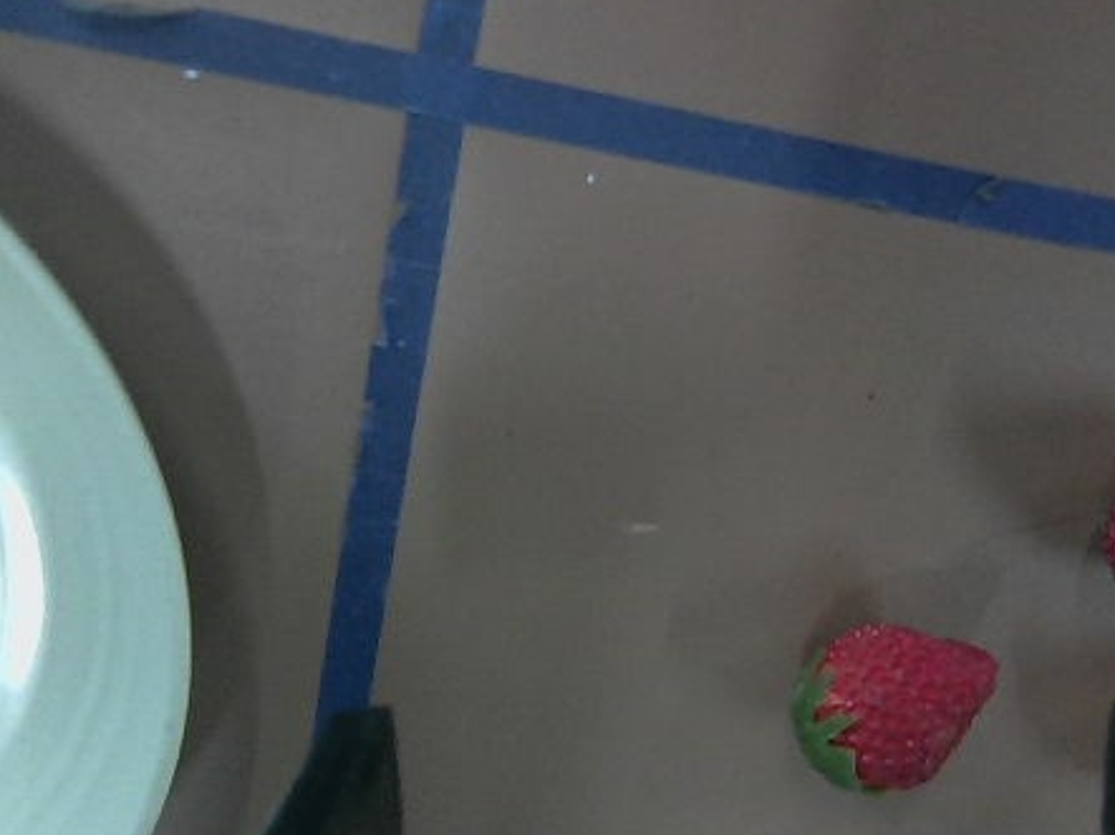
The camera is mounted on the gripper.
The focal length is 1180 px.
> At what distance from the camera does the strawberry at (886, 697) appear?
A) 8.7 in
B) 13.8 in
A
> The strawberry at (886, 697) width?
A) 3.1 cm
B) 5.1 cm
A
